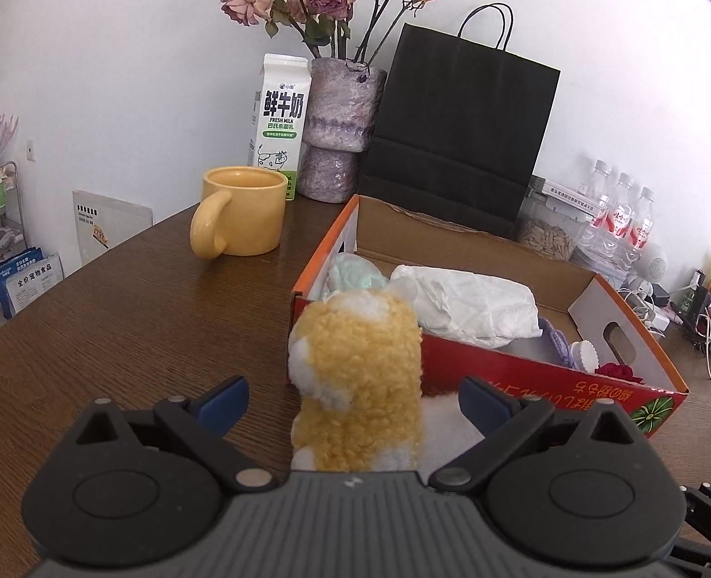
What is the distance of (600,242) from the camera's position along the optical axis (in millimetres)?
522

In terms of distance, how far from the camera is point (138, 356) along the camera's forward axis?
0.20 metres

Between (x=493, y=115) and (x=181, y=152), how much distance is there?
668mm

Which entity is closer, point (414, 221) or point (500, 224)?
point (414, 221)

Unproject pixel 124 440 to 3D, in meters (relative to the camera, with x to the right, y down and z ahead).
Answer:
(-0.056, 0.036, 0.062)

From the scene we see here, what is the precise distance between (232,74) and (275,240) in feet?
1.56

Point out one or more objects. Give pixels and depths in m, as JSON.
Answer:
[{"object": "plush alpaca", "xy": [357, 382], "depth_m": 0.121}]

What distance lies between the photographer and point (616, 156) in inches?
18.92

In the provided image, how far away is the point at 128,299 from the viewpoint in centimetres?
24.8

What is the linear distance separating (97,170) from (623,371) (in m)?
1.24

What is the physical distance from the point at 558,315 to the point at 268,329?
14.04 inches

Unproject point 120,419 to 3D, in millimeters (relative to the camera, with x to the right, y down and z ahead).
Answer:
(-63, 34, 70)

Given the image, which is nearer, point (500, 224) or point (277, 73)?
point (277, 73)

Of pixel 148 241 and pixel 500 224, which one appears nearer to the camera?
pixel 148 241

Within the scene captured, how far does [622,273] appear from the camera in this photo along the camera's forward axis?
1.519 ft

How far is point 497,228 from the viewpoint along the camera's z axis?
19.83 inches

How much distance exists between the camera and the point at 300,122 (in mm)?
468

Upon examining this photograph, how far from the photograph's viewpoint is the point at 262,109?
43.3 cm
